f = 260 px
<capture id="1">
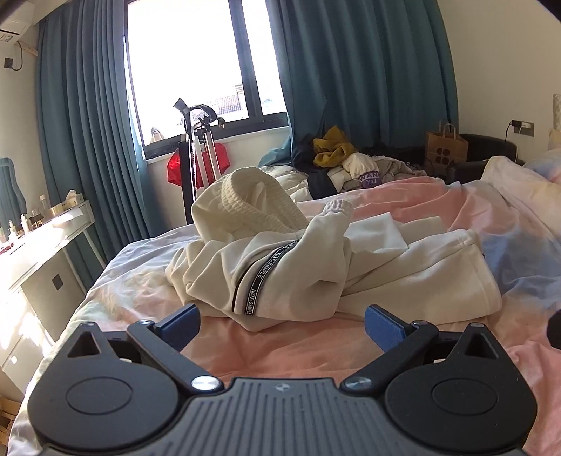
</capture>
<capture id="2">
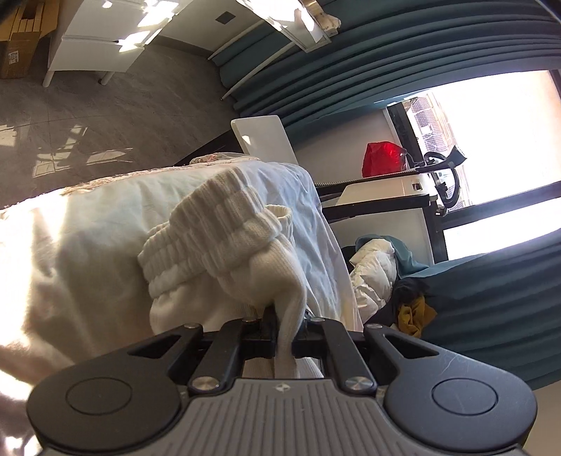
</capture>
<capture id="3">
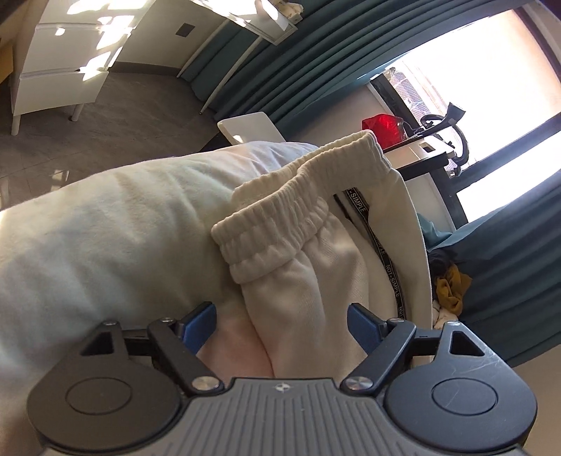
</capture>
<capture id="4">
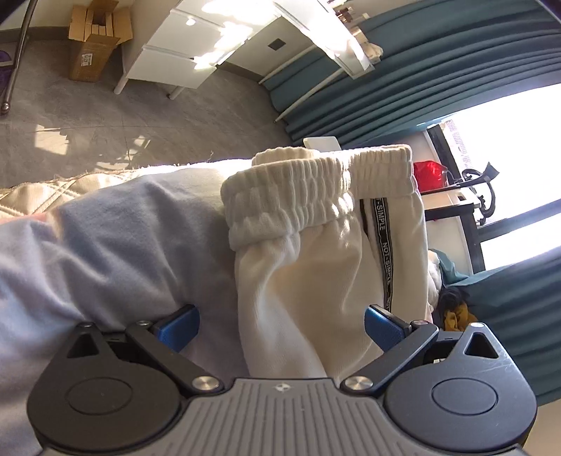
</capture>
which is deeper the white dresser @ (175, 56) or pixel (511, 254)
pixel (511, 254)
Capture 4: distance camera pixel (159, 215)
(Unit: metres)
0.15
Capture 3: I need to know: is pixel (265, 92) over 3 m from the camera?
no
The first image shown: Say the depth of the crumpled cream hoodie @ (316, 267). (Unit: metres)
0.35
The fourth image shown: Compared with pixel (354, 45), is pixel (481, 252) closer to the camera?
no
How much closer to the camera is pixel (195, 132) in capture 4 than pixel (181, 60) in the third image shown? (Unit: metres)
0.19
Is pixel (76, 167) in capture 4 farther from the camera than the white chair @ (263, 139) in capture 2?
no
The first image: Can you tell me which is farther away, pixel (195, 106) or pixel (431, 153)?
pixel (431, 153)
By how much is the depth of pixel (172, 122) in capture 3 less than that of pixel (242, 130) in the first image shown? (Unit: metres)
0.45
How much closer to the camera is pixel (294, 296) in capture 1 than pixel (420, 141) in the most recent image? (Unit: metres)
1.17
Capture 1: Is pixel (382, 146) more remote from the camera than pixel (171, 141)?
no
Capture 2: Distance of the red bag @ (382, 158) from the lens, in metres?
1.28
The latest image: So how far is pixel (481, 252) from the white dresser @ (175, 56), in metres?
2.17
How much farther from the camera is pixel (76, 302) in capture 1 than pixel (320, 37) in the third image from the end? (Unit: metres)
0.53
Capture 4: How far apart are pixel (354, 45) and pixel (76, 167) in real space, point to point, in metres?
1.42
